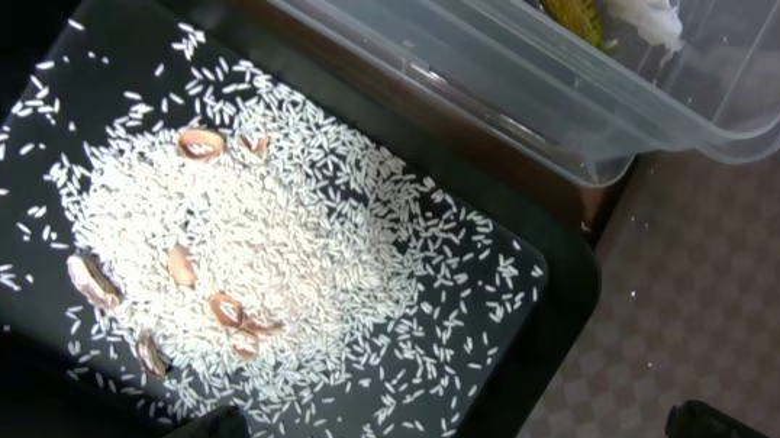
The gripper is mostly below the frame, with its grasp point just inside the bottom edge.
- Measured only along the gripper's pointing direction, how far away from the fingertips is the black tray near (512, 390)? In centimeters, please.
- ~11.1 centimeters
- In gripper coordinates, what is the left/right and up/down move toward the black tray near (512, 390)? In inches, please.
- 1.1 inches to the right, 3.4 inches down
